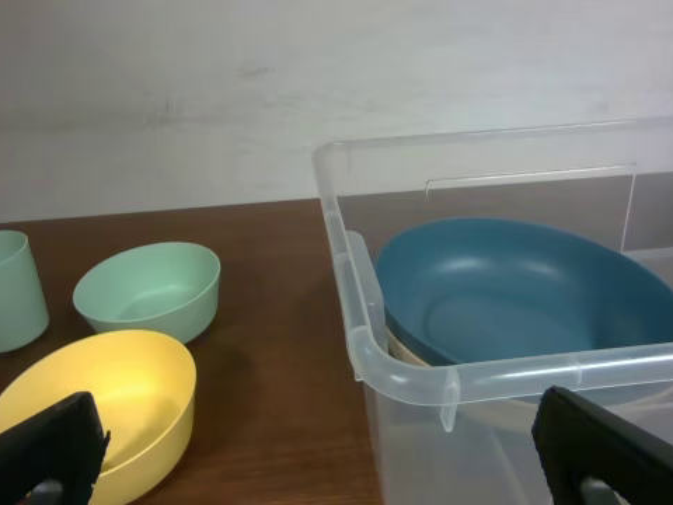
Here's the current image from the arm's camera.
The point at <537, 138> has a depth from the camera of 39 cm.
Measured from the camera, the point at <226, 387> is 33 cm away.
The range from the camera to the point at <641, 383> is 17 cm.
Looking through the camera, the point at <403, 320> is about 34 cm away.
The picture puts the point at <593, 195> at a depth of 42 cm.
From the viewpoint of this photo, the point at <285, 188> is 62 cm away.
The camera is separated from the point at <276, 174> by 60 cm.
